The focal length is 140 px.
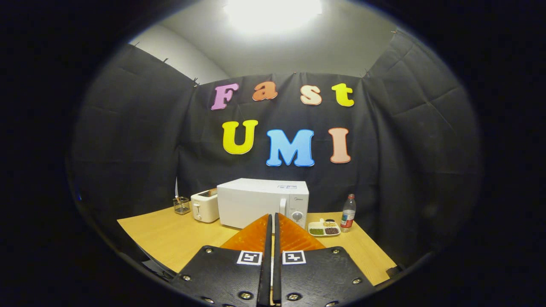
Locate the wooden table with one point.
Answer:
(170,239)

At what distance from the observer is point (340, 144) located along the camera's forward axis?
95.1cm

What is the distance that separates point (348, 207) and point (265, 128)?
0.85 m

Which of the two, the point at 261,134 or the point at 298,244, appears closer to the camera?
the point at 298,244

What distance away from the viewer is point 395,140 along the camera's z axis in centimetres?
70.9

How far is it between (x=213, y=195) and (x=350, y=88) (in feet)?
4.64

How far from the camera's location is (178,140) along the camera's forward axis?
42.01 inches

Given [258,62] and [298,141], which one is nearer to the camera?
[298,141]

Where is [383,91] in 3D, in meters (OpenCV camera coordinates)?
(0.826, -0.608, 0.720)

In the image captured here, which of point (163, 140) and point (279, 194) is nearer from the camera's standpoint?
point (279, 194)

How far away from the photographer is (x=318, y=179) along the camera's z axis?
945mm

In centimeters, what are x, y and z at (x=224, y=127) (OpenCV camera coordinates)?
(-45.2, -30.7, 110.5)

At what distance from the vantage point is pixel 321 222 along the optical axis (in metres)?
0.62

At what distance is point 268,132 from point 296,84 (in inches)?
22.92

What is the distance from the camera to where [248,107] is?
111.2 centimetres

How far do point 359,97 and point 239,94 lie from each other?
1085 mm

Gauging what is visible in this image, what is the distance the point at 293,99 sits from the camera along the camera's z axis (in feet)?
3.47

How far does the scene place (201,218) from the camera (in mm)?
570
